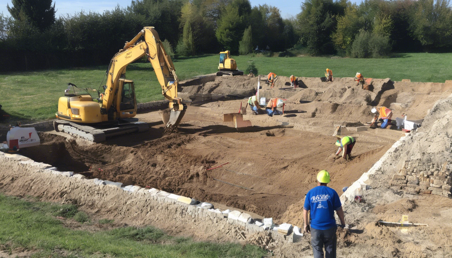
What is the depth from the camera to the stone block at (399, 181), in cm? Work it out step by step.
Edge pixels: (390, 181), (407, 181)
True size across the line of sight ≈ 35.0 cm
Size in pixels = 407 − 390 = 17 px
Focal length ≈ 340 px
Depth = focal length × true size ÷ size in pixels = 340 × 35.0 ÷ 17 = 700.0 cm
